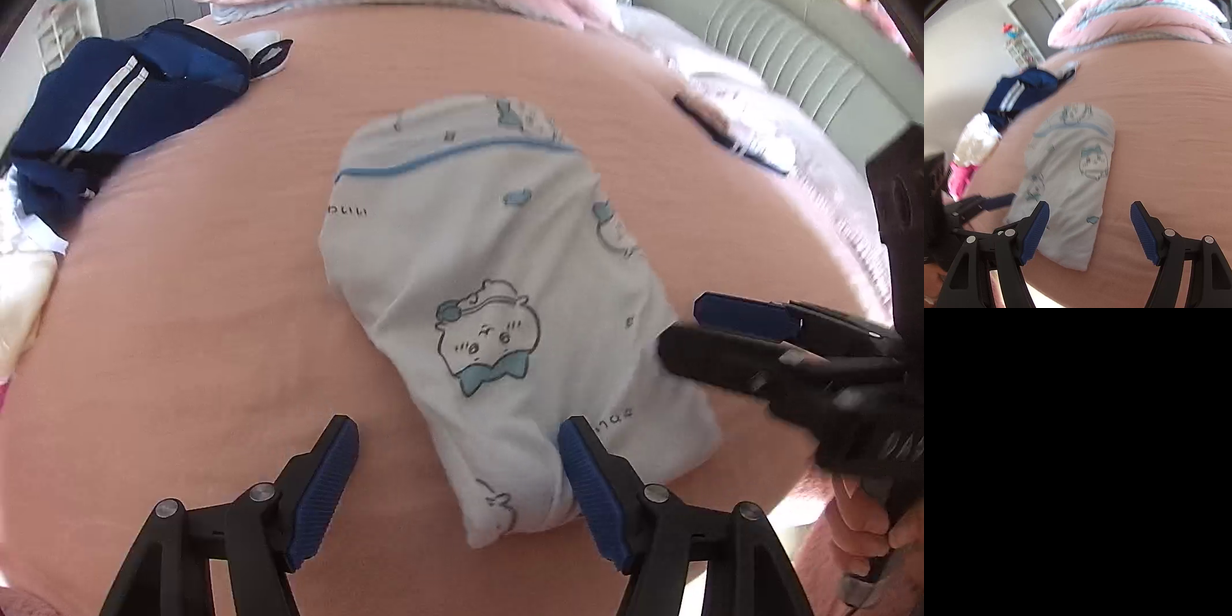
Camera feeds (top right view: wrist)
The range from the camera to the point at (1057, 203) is 15.2 centimetres.
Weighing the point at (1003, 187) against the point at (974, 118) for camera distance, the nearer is the point at (1003, 187).
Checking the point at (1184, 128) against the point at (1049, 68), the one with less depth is the point at (1184, 128).
